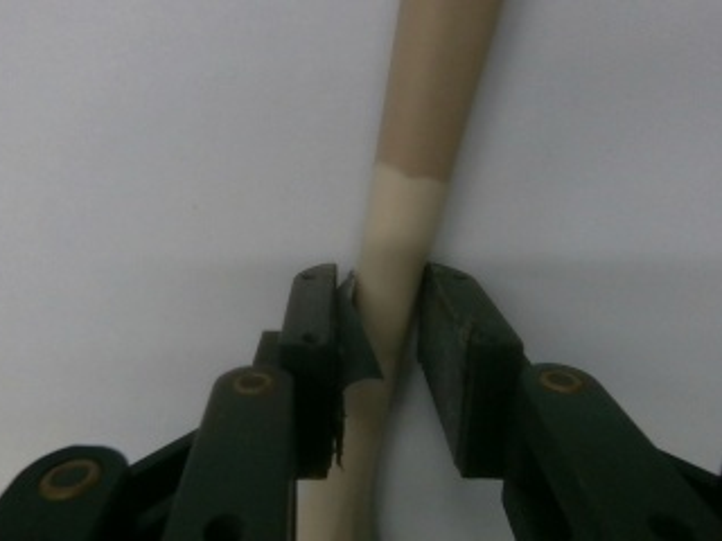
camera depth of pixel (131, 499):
6 centimeters
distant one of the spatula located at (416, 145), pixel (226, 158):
pixel (226, 158)
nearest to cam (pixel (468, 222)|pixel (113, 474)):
pixel (113, 474)
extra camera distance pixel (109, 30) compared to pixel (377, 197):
3 centimeters
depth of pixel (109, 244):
13 centimeters
